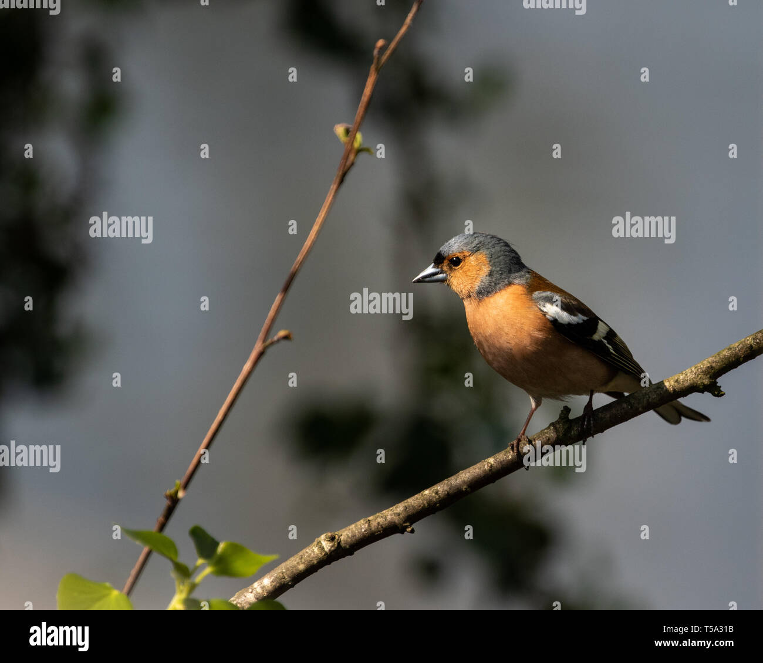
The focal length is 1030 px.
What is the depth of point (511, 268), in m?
0.422
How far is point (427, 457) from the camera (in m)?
0.489
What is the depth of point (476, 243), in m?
0.417
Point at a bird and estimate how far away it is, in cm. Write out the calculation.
Pixel: (539, 329)
Edges: (438, 251), (708, 420)
Apparent span = sqrt((708 - 438)**2 + (420 - 251)**2) = 319 px
Actual span ~ 12.5 cm
Distance = focal length * actual span / apparent span = 1030 * 12.5 / 319 = 40.4 cm
